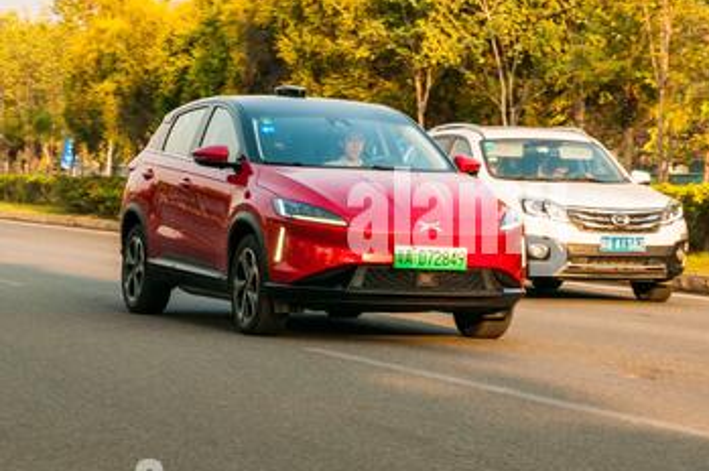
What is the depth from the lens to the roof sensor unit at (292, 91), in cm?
1443.0
